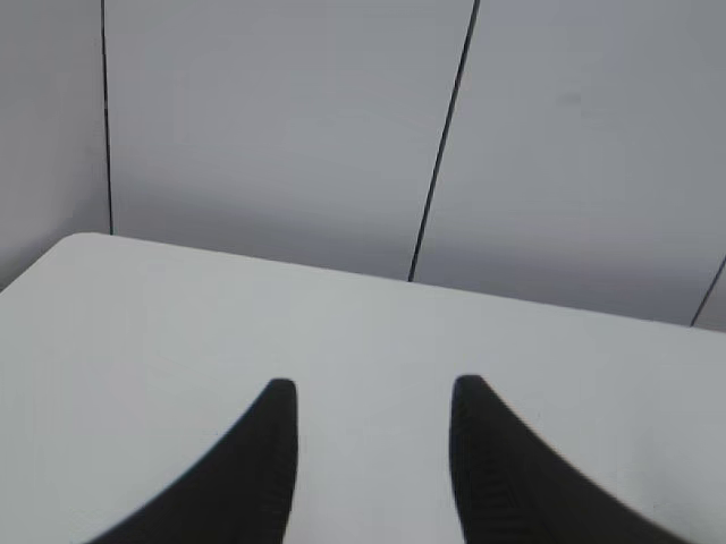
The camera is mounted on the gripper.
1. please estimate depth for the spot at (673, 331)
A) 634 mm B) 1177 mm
A
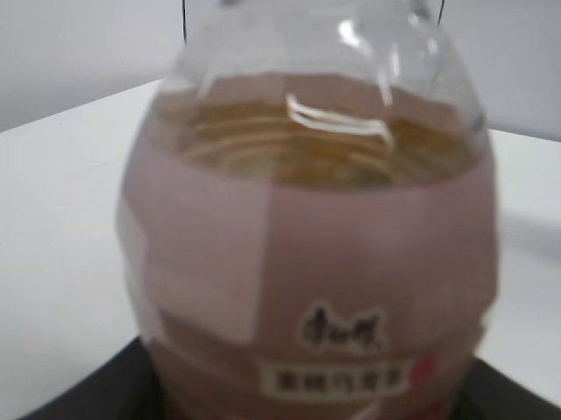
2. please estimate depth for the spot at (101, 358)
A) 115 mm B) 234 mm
B
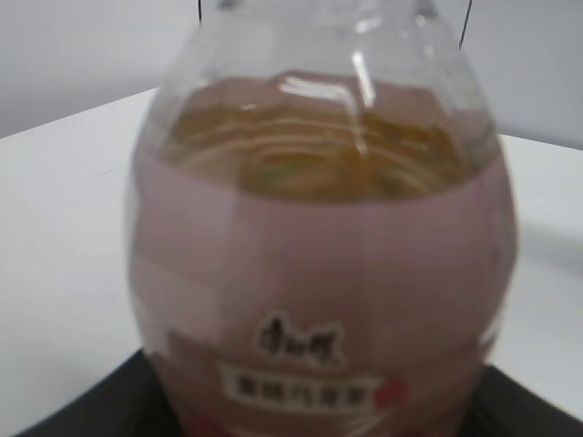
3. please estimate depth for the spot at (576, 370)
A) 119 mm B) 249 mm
B
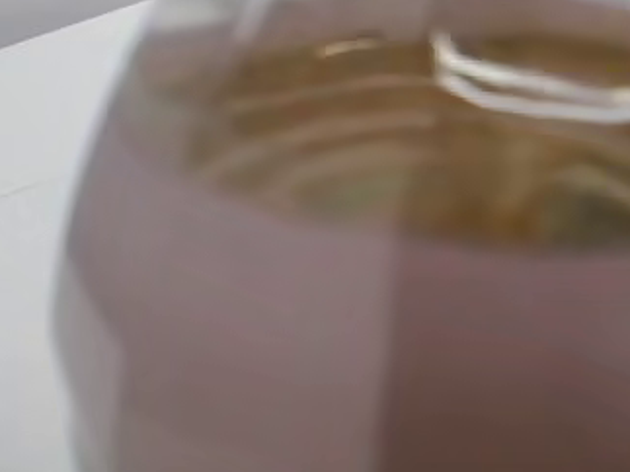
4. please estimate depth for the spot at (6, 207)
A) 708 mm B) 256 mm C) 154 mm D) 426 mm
D
